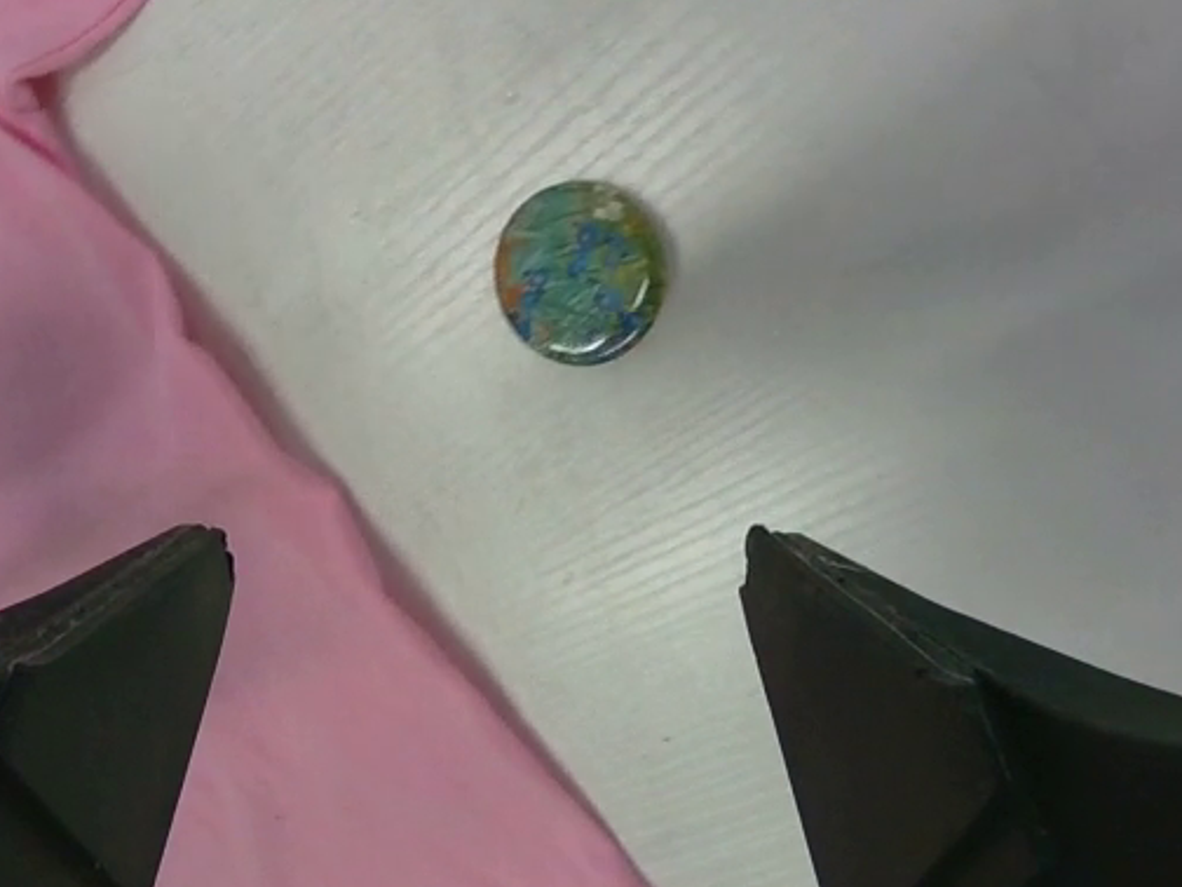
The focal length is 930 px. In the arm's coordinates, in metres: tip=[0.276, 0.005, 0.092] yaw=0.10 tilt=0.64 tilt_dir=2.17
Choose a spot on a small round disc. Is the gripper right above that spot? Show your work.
Small round disc: pixel (578, 268)
Going straight down, the gripper lands at: (592, 361)
Offset right in the picture ≈ -0.005 m
Offset up in the picture ≈ 0.022 m
Picture right, in the arm's axes = (cos(yaw), sin(yaw)) = (cos(0.10), sin(0.10)) = (0.995, 0.100)
Picture up, in the arm's axes = (-sin(yaw), cos(yaw)) = (-0.100, 0.995)
Move = offset right × picture right + offset up × picture up = -0.005 × (0.995, 0.100) + 0.022 × (-0.100, 0.995) = (-0.007, 0.021) m
Target = tip + move = (0.276, 0.005) + (-0.007, 0.021) = (0.269, 0.026) m
Distance to move = √((-0.007)² + 0.021²) = 0.022 m
Lined up (within 0.02 m)? 0.022 ≥ 0.02, so no
